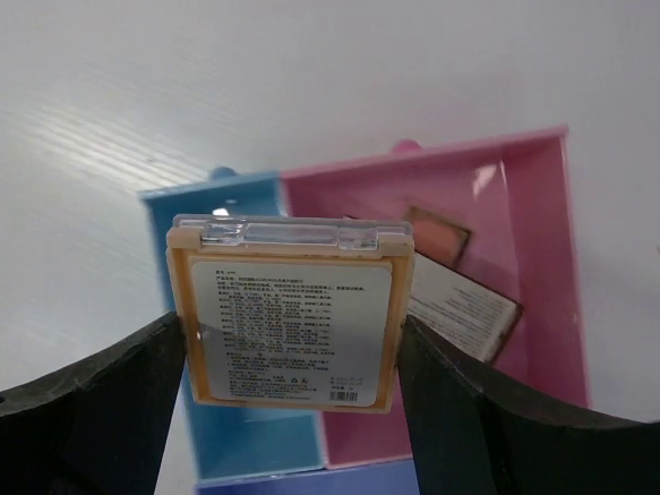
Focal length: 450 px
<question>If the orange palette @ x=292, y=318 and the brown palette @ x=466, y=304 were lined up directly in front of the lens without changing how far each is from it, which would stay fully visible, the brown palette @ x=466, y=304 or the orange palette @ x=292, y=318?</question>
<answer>The orange palette</answer>
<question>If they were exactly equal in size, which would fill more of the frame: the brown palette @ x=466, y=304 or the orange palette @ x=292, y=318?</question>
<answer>The orange palette</answer>
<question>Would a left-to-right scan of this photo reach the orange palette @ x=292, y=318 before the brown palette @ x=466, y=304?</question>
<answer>Yes</answer>
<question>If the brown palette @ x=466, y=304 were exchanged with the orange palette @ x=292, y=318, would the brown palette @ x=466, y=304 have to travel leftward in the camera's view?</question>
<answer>Yes</answer>
